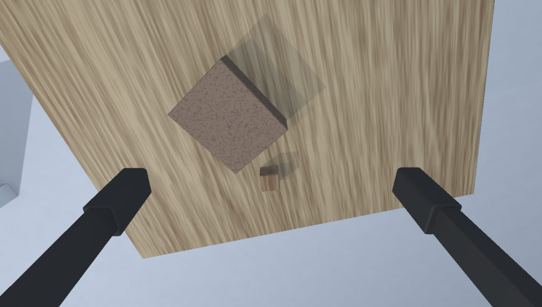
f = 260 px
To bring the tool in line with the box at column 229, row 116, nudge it left.
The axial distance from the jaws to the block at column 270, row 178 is 176 mm.
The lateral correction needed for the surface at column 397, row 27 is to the right.
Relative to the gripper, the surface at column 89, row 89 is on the left.
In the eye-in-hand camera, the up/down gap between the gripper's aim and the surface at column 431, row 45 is 46 mm up.
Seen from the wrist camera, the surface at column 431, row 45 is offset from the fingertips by 172 mm right.
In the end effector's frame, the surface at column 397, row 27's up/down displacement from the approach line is 63 mm up.
